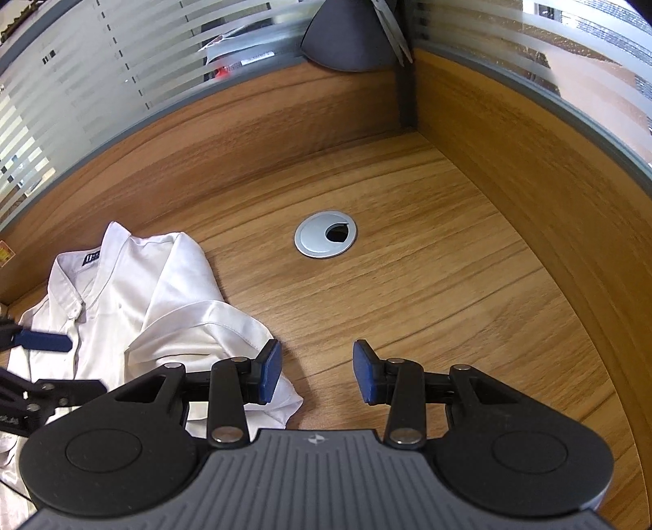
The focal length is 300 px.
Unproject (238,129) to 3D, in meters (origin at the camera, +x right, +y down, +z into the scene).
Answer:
(-0.092, -0.173, 0.335)

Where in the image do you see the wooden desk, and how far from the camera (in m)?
(428, 285), 0.241 m

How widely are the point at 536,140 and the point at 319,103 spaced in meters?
0.251

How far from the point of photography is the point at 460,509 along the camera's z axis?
33 mm

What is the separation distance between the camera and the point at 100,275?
336 mm

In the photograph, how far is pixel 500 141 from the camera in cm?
22.2

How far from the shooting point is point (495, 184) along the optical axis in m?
0.256

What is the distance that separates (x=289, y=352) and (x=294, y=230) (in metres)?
0.131

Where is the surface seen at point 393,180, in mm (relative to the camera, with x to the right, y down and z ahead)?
(89, -102, 324)

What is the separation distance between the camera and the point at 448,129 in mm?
297

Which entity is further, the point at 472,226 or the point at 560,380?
the point at 472,226

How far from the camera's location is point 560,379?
16.5cm

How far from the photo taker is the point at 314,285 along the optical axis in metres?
0.266

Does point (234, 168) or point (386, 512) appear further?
point (234, 168)

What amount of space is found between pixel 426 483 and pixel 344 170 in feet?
1.147

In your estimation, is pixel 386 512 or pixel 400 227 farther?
pixel 400 227

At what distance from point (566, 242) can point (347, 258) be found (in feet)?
0.645

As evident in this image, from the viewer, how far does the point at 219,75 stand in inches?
11.44

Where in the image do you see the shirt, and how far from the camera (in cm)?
(122, 285), 32.1 cm

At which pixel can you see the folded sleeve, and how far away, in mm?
(212, 330), 241 mm
